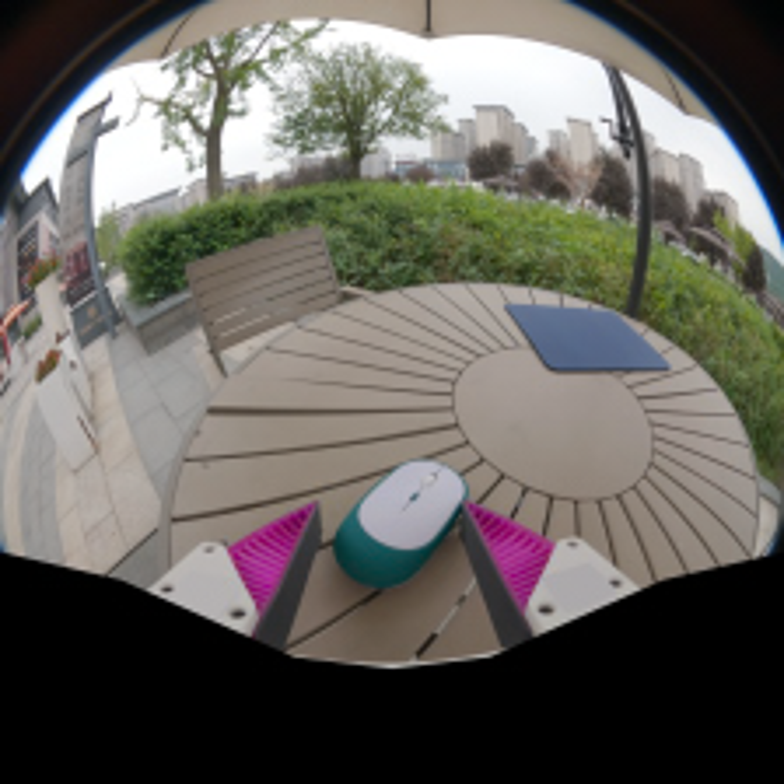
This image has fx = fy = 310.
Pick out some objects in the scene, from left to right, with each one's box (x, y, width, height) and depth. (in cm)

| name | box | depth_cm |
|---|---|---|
| brown slatted chair | [186, 228, 174, 146] | 81.1 |
| teal and white mouse | [332, 462, 137, 126] | 16.1 |
| blue mouse pad | [504, 304, 164, 67] | 39.3 |

